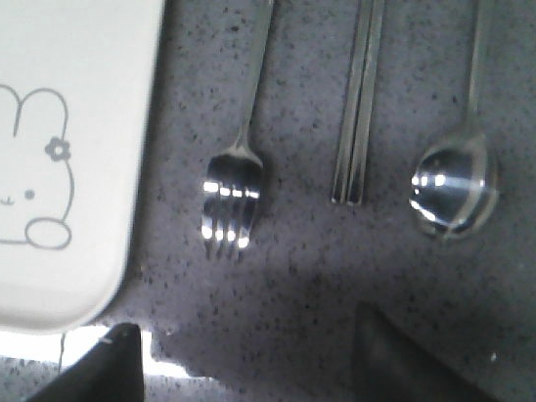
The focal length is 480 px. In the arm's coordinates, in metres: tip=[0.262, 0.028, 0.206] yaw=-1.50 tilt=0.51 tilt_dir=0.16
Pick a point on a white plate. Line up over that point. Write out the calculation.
White plate: at (41, 83)
Spot straight below the gripper: (263, 328)
Gap right in the picture ≈ -0.098 m
Gap up in the picture ≈ 0.113 m
Picture right, in the arm's axes = (cos(yaw), sin(yaw)) = (cos(-1.50), sin(-1.50)) = (0.071, -0.997)
Picture up, in the arm's axes = (-sin(yaw), cos(yaw)) = (0.997, 0.071)
Move = gap right * picture right + gap up * picture up = -0.098 * (0.071, -0.997) + 0.113 * (0.997, 0.071) = (0.106, 0.106) m
Target = tip + move = (0.262, 0.028) + (0.106, 0.106) = (0.368, 0.134) m
Length of the move = sqrt(0.106^2 + 0.106^2) = 0.150 m
Lined up to begin with (within 0.02 m)? 0.150 >= 0.02, so no
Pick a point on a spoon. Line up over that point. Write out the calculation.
Spoon: at (454, 196)
Spot straight below the gripper: (263, 328)
Gap right in the picture ≈ 0.085 m
Gap up in the picture ≈ 0.055 m
Picture right, in the arm's axes = (cos(yaw), sin(yaw)) = (cos(-1.50), sin(-1.50)) = (0.071, -0.997)
Picture up, in the arm's axes = (-sin(yaw), cos(yaw)) = (0.997, 0.071)
Move = gap right * picture right + gap up * picture up = 0.085 * (0.071, -0.997) + 0.055 * (0.997, 0.071) = (0.061, -0.081) m
Target = tip + move = (0.262, 0.028) + (0.061, -0.081) = (0.323, -0.053) m
Length of the move = sqrt(0.061^2 + (-0.081)^2) = 0.101 m
Lined up to begin with (within 0.02 m)? 0.101 >= 0.02, so no
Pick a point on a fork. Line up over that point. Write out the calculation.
Fork: at (232, 185)
Spot straight below the gripper: (263, 328)
Gap right in the picture ≈ -0.012 m
Gap up in the picture ≈ 0.062 m
Picture right, in the arm's axes = (cos(yaw), sin(yaw)) = (cos(-1.50), sin(-1.50)) = (0.071, -0.997)
Picture up, in the arm's axes = (-sin(yaw), cos(yaw)) = (0.997, 0.071)
Move = gap right * picture right + gap up * picture up = -0.012 * (0.071, -0.997) + 0.062 * (0.997, 0.071) = (0.061, 0.016) m
Target = tip + move = (0.262, 0.028) + (0.061, 0.016) = (0.323, 0.044) m
Length of the move = sqrt(0.061^2 + 0.016^2) = 0.063 m
Lined up to begin with (within 0.02 m)? 0.063 >= 0.02, so no
